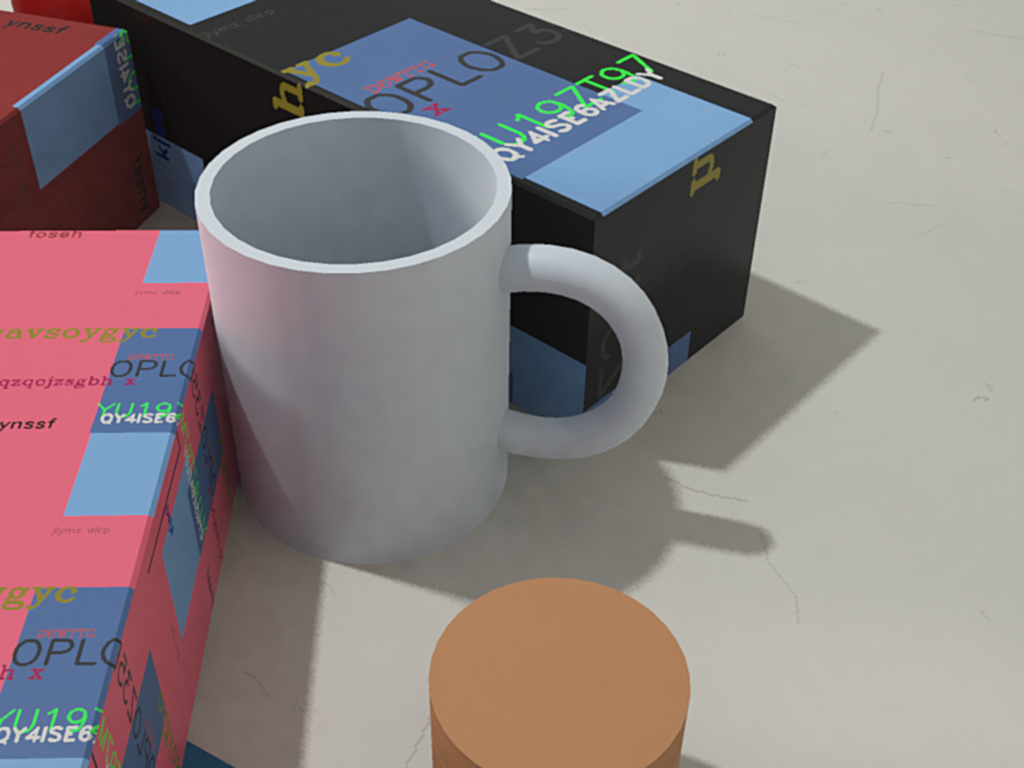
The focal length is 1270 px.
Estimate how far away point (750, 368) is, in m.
0.353
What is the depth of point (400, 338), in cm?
25.5
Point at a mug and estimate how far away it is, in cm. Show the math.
Position in the image: (392, 345)
Endpoints: (221, 361), (641, 290)
Size in the image = sqrt((641 - 221)^2 + (361 - 290)^2) = 426 px
Actual size: about 9.2 cm
Depth = focal length * actual size / size in the image = 1270 * 9.2 / 426 = 27.4 cm
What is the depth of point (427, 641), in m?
0.277
